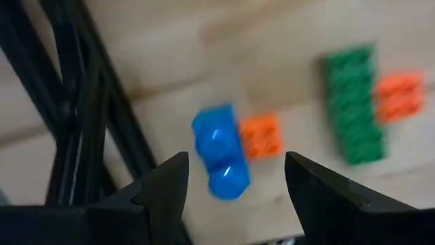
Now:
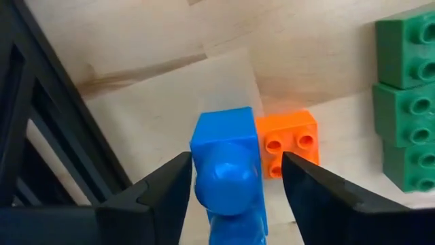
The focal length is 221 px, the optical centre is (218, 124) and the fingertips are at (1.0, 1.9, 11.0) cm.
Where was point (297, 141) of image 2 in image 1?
[276, 133]
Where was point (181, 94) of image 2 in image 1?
[194, 100]
